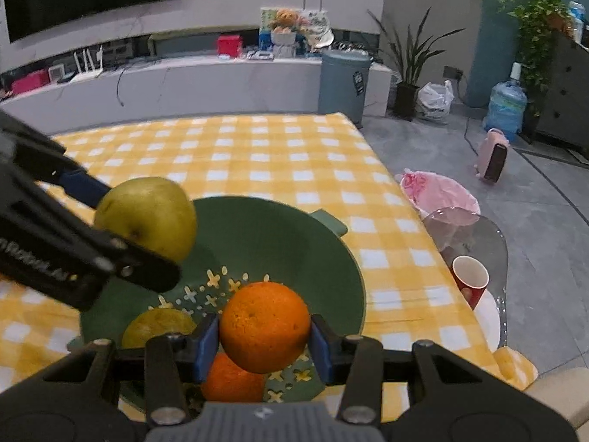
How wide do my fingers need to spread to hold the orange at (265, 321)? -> Roughly 4.1 centimeters
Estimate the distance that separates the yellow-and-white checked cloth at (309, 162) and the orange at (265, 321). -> Roughly 40.2 centimeters
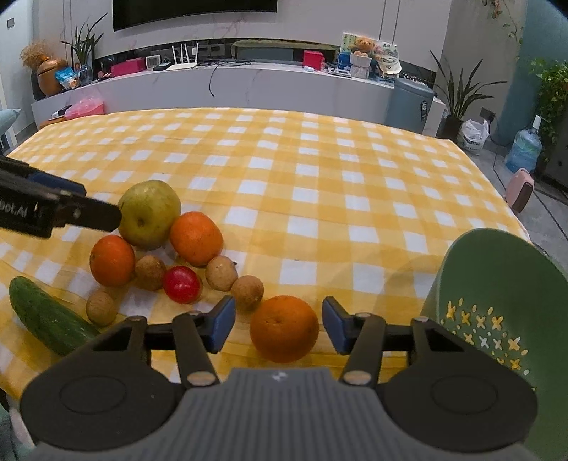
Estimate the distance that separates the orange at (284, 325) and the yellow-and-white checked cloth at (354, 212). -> Roughly 17.7 centimeters
